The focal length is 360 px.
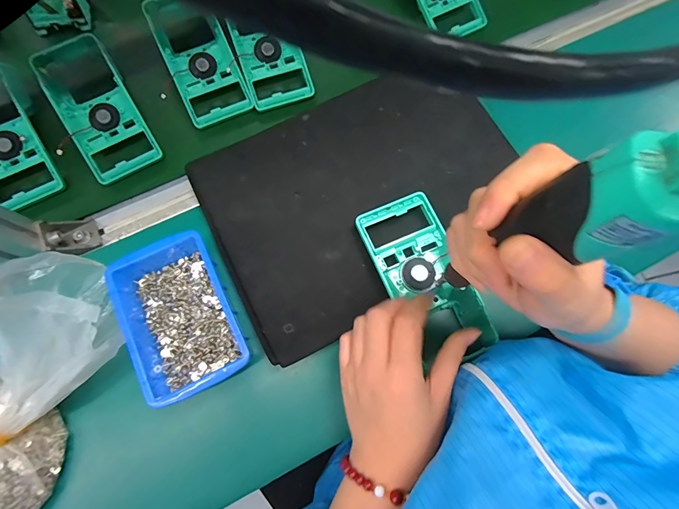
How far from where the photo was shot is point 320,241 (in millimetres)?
391

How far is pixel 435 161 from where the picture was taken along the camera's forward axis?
0.418m

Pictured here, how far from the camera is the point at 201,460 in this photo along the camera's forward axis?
37.4 cm

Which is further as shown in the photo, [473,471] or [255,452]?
[255,452]

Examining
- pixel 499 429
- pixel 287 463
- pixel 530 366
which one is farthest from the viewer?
pixel 287 463

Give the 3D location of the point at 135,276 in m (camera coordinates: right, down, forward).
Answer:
(-0.218, 0.023, 0.379)

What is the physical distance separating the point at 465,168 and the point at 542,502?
1.046 feet

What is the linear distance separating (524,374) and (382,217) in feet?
0.616

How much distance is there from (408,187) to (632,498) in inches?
11.96

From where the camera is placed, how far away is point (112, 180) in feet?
1.380

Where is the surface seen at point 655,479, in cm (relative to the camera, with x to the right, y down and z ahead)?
(17.6, 12.6, 20.8)

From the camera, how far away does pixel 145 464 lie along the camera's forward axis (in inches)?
14.33

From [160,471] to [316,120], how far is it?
16.22 inches

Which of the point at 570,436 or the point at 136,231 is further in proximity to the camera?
the point at 136,231

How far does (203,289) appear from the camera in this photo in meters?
0.383

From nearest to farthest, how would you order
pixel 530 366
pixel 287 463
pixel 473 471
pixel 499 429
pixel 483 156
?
pixel 473 471 → pixel 499 429 → pixel 530 366 → pixel 287 463 → pixel 483 156

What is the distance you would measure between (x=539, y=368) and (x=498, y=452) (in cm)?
7.7

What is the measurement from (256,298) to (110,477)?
0.225 meters

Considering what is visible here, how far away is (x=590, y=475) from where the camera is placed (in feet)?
0.718

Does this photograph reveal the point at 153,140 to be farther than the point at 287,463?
Yes

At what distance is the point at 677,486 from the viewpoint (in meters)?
0.201

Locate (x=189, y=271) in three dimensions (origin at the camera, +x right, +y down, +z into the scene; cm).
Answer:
(-16.2, 1.7, 38.4)

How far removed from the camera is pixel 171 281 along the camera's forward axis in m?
0.384
